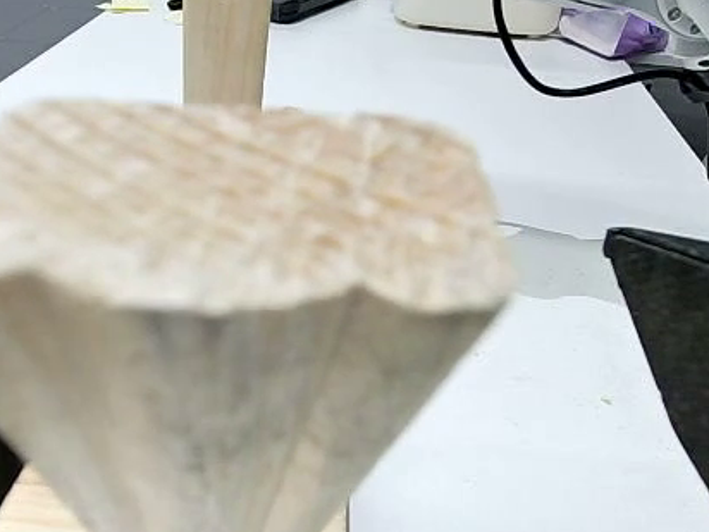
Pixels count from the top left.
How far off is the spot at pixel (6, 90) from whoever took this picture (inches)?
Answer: About 20.0 in
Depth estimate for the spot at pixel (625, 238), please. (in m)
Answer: About 0.091 m
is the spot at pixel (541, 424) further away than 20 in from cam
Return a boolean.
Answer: False
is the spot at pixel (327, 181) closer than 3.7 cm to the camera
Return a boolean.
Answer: False
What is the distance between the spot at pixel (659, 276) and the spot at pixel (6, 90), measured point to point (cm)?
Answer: About 59.2 cm
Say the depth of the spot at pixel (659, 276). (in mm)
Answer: About 81 mm
